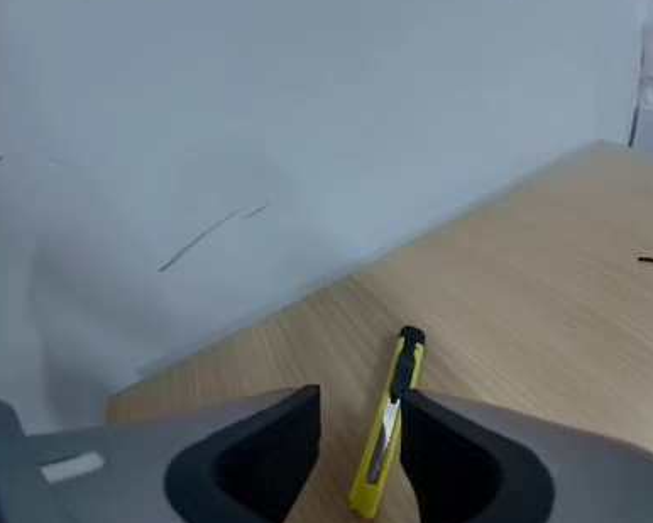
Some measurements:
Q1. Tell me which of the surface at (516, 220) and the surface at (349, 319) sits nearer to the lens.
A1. surface at (349, 319)

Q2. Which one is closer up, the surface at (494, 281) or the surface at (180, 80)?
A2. surface at (180, 80)

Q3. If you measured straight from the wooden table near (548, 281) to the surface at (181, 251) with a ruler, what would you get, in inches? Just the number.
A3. 11.0

